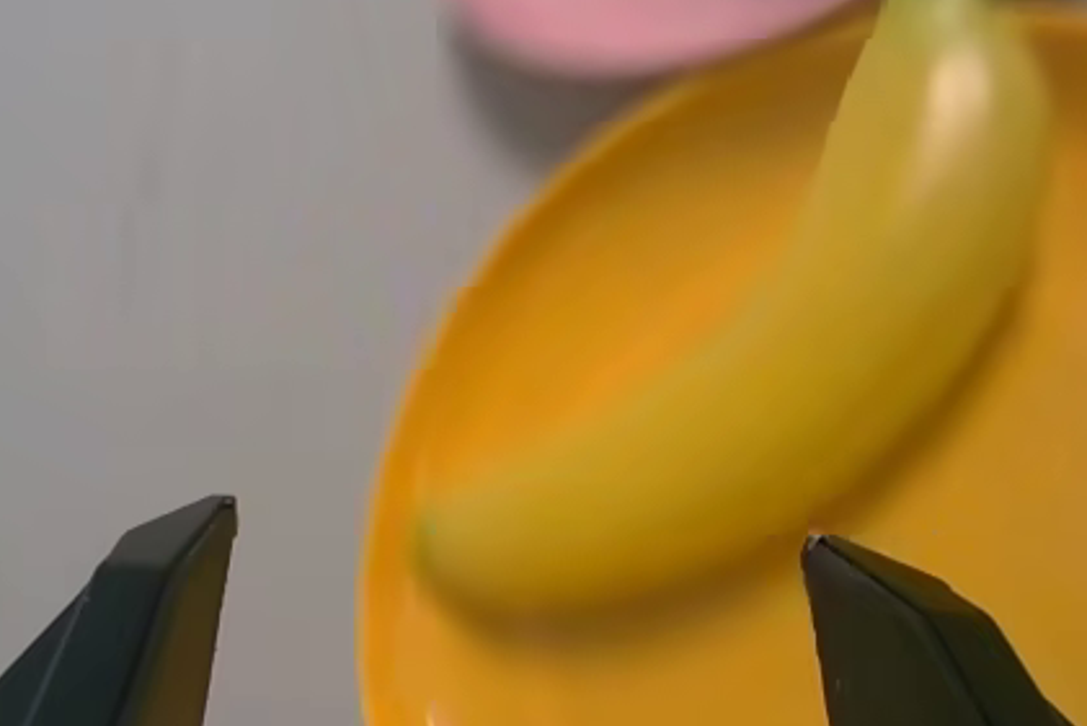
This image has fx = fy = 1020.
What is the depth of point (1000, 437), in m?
0.162
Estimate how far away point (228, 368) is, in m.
0.315
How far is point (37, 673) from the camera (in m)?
0.088
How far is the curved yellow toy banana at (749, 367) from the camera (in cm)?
16.9
